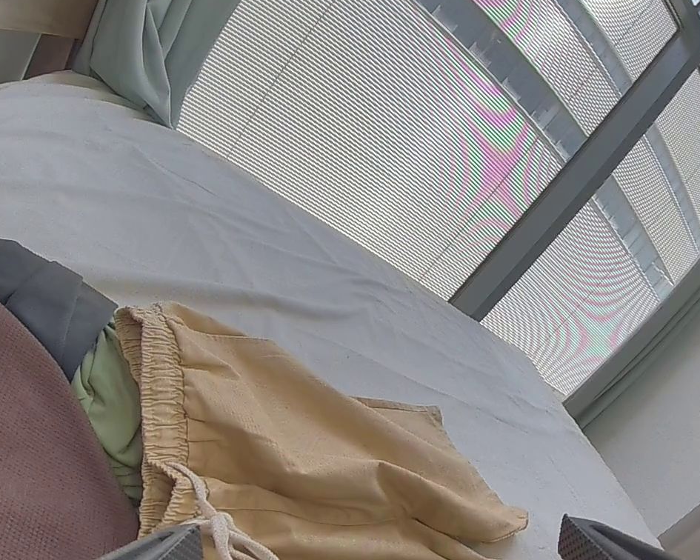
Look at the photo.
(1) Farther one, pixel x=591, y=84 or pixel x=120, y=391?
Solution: Pixel x=591, y=84
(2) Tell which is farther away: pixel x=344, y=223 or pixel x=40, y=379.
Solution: Pixel x=344, y=223
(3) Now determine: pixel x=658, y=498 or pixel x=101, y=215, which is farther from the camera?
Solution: Pixel x=658, y=498
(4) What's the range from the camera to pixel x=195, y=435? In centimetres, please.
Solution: ~23.2 cm
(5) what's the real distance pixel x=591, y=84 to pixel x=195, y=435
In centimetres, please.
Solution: ~171.4 cm
